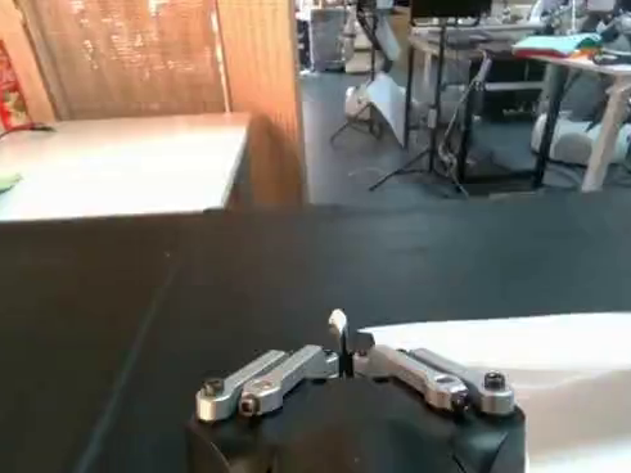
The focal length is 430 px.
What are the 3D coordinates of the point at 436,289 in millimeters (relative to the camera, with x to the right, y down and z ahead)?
(127, 56, 444)

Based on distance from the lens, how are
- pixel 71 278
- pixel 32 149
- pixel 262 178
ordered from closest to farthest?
pixel 71 278, pixel 32 149, pixel 262 178

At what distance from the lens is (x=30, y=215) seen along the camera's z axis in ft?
2.13

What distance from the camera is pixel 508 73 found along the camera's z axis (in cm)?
385.7

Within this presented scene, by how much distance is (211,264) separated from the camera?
0.51 m

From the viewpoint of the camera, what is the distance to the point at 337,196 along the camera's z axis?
8.715 ft

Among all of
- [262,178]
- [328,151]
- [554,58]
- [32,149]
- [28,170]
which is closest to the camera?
[28,170]

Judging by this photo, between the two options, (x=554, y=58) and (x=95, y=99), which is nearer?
(x=95, y=99)

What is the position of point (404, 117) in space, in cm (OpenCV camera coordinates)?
(72.4, -96.5, 343.9)

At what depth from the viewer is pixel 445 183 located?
8.883ft

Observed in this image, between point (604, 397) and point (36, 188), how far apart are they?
85.4 centimetres

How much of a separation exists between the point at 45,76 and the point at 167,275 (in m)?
1.05

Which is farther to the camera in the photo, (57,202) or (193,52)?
(193,52)

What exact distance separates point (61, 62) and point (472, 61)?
74.82 inches

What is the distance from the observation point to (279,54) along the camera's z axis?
96.3 cm

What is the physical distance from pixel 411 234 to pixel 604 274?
0.699ft

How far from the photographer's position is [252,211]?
61.7cm

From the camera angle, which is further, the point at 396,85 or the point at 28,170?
the point at 396,85

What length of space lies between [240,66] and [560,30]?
2.51 metres

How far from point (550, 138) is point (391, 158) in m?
1.06

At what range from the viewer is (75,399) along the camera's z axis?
0.35 m

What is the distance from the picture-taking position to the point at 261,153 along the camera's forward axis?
1.16 m

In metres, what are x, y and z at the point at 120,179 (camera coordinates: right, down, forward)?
(-0.346, -0.101, 0.756)
